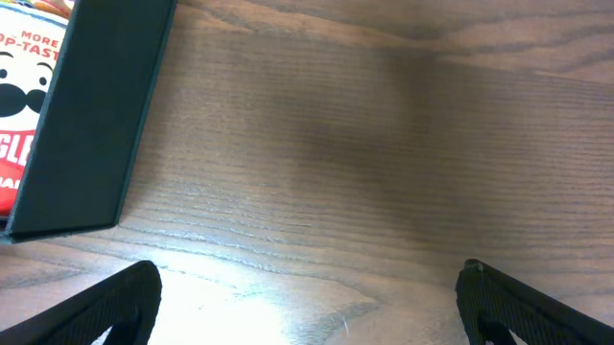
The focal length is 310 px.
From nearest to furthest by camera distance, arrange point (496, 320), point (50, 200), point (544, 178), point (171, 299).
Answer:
point (496, 320)
point (50, 200)
point (171, 299)
point (544, 178)

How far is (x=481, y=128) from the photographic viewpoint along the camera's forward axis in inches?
9.10

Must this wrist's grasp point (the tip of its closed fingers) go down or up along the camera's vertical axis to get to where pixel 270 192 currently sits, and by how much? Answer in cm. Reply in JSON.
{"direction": "up", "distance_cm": 2.0}

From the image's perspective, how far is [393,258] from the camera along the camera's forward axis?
0.216 metres

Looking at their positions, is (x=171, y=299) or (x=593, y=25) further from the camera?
(x=593, y=25)

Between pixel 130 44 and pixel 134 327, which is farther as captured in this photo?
pixel 130 44

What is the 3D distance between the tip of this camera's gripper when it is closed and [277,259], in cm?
12.0

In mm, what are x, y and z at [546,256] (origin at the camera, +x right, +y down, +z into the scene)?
(175, 62, 223)

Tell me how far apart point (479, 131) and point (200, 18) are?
0.222 meters

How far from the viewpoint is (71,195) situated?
0.167m

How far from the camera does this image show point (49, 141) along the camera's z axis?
14.3 cm

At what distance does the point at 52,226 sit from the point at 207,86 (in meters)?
0.124

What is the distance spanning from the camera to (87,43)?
0.149 metres

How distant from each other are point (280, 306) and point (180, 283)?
0.068 meters

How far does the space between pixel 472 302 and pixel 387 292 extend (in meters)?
0.136

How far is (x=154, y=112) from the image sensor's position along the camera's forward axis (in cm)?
21.6

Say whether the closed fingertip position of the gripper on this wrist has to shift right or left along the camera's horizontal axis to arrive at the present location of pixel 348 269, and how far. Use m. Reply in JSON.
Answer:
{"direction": "right", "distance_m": 0.031}

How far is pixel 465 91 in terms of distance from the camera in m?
0.234

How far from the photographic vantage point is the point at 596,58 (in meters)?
0.244

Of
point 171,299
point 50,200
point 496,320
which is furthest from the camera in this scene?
point 171,299

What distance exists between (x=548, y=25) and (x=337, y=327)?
282mm

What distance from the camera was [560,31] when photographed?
245mm

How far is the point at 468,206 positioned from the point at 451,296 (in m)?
0.065

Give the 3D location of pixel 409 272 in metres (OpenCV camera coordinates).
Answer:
(0.073, 0.070, 0.215)

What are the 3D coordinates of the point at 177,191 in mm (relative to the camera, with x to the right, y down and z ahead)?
(-86, 14, 211)

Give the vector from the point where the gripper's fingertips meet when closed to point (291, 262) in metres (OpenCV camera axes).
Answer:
(-0.009, 0.027, 0.116)
